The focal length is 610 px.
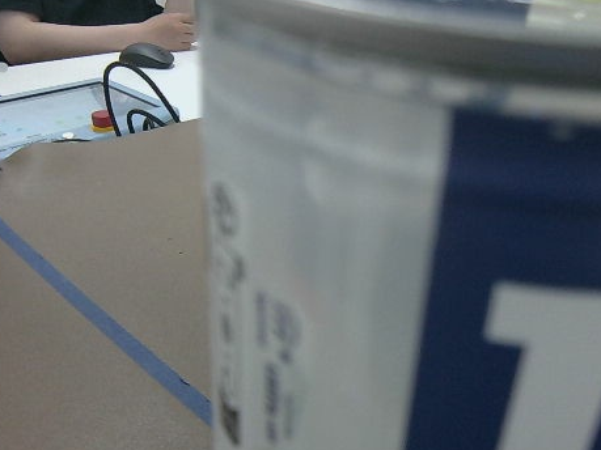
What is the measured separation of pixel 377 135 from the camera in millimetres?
103

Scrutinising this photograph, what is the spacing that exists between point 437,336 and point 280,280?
0.033m

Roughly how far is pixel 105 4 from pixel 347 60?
145.4 centimetres

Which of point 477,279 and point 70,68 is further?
point 70,68

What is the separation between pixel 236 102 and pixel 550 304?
2.89 inches

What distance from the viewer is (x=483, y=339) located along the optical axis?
11.7 centimetres

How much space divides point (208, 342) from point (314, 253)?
237mm

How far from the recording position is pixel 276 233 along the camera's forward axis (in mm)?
115

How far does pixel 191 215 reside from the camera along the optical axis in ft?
1.501

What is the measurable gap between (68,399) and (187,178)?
0.824 feet

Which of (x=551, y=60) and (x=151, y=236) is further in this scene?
(x=151, y=236)

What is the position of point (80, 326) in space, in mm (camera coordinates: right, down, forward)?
(-120, 55, 342)

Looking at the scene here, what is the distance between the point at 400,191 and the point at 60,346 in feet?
0.901

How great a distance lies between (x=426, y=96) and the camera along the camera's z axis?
0.331 ft

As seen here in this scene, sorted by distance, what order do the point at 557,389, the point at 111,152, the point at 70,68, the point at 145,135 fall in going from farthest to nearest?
the point at 70,68 → the point at 145,135 → the point at 111,152 → the point at 557,389

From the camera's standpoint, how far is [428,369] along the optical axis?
0.406 ft

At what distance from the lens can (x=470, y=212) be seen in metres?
0.103

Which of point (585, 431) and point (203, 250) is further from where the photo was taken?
point (203, 250)

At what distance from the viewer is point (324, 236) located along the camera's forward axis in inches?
4.30

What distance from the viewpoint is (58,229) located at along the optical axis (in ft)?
1.419

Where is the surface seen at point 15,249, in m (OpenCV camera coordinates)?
(-0.186, 0.016, 0.409)

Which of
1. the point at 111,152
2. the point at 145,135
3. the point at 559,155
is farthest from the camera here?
the point at 145,135

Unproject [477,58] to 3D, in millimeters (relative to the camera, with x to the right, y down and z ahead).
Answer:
(31, -29, 104)
